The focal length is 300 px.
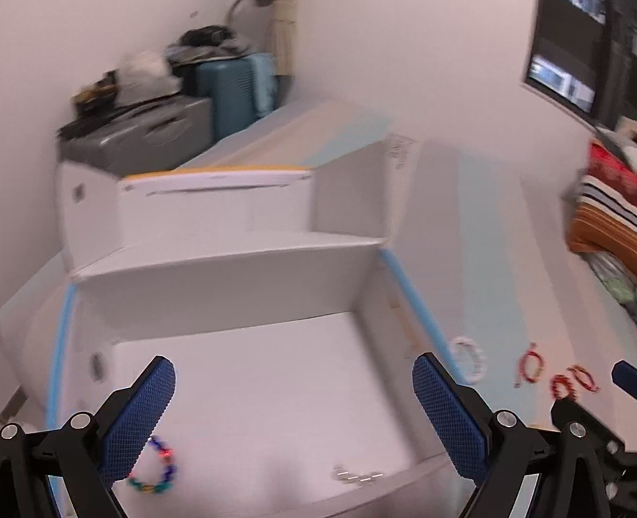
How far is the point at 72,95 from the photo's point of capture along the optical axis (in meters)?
0.530

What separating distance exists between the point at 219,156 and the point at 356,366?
2.156 ft

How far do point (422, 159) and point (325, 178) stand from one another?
623mm

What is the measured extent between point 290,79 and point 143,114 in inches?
30.56

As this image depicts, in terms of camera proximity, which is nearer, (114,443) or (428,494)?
(114,443)

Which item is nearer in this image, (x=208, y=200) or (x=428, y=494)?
(x=428, y=494)

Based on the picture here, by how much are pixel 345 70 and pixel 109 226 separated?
3.728ft

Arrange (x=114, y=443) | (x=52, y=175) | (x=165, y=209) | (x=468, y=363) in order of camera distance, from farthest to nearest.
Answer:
(x=52, y=175)
(x=165, y=209)
(x=468, y=363)
(x=114, y=443)

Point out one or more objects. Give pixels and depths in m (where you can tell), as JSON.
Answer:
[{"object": "multicoloured bracelet", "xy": [154, 470]}, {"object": "white box", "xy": [223, 276], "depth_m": 0.287}]

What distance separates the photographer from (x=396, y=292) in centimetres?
30.7

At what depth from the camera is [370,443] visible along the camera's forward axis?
0.886 ft

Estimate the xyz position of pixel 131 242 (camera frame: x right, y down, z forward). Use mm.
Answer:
(-310, -33, 425)

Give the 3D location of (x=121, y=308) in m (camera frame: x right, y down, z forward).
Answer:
(-0.211, 0.051, 0.264)

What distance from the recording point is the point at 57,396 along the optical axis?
140 mm

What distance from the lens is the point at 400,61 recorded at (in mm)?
983

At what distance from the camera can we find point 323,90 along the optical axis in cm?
117.2

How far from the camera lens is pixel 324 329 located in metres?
0.374

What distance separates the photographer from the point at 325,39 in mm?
1012
